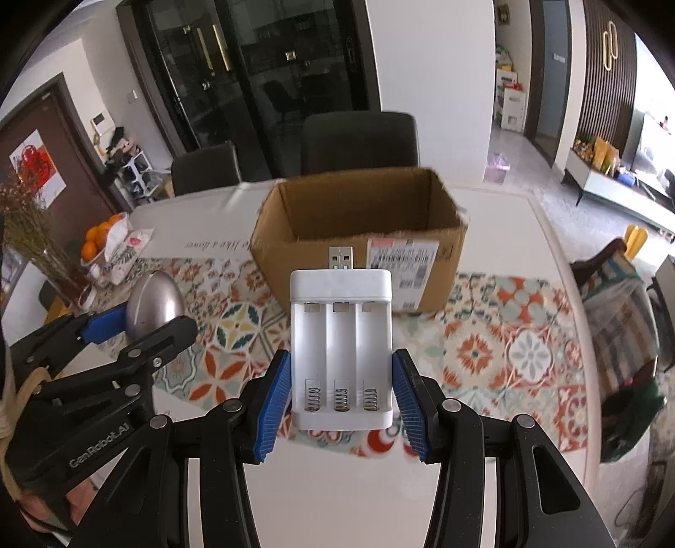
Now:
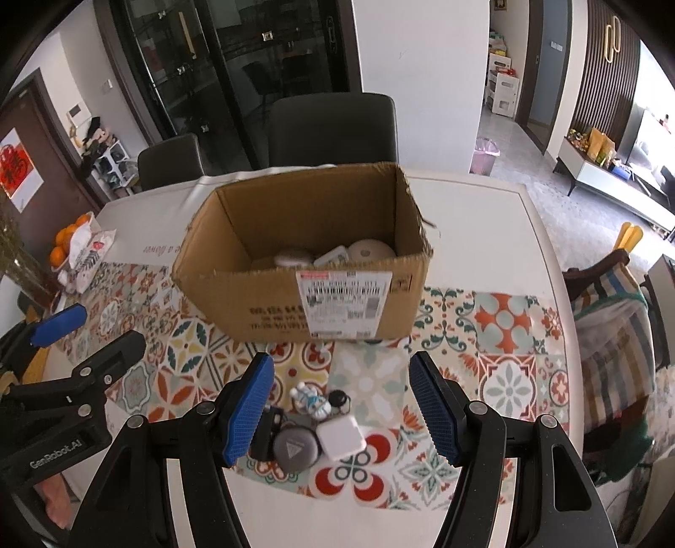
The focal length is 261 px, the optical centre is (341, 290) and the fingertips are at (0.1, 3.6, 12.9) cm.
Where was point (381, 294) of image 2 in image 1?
[428, 262]
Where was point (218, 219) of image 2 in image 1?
[279, 210]
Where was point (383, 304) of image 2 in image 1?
[429, 273]
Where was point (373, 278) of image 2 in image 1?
[425, 246]
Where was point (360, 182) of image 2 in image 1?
[401, 181]
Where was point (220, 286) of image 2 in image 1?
[299, 252]
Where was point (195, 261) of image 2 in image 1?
[270, 236]
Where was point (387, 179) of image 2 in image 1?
[424, 180]
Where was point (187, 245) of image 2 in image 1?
[260, 224]
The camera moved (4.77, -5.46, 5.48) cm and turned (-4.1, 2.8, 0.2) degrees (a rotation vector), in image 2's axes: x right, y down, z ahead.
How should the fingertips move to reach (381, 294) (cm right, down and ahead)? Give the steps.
Match in image 1: (428, 262)
Lens distortion: small
With the camera's turn undone = (428, 262) rotated by (4.1, -2.8, -0.2) degrees = (415, 243)
Shift in y = 243 - 294 = -51 px
Pixels from centre = 243 - 290 = -47 px
Depth = (focal length · move down - pixels from centre · move ahead) / shift = (261 · (-5.46) - (-47) · 5.48) / (-51) = (-1425.06 - (-257.56)) / (-51) = -1167.5 / (-51) = 22.9 cm
Right of the camera = (x - centre x) · depth / focal length = (381 - 341) · 22.9 / 261 = 3.5 cm
Down from the camera = (y - centre y) · depth / focal length = (294 - 290) · 22.9 / 261 = 0.4 cm
From the fingertips = (right, down, depth) - fingertips = (3.5, 0.4, 22.9) - (0.1, 3.6, 12.9) = (3.4, -3.2, 10.0) cm
Between the fingers? no
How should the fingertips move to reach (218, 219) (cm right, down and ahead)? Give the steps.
Match in image 1: (279, 210)
Lens distortion: too large to triangulate
Estimated depth ≈ 30.0 cm
Right of the camera ≈ -15.9 cm
Down from the camera ≈ -9.1 cm
From the fingertips = (right, down, depth) - fingertips = (-15.9, -9.1, 30.0) - (0.1, 3.6, 12.9) = (-16.0, -12.7, 17.1) cm
Between the fingers? no
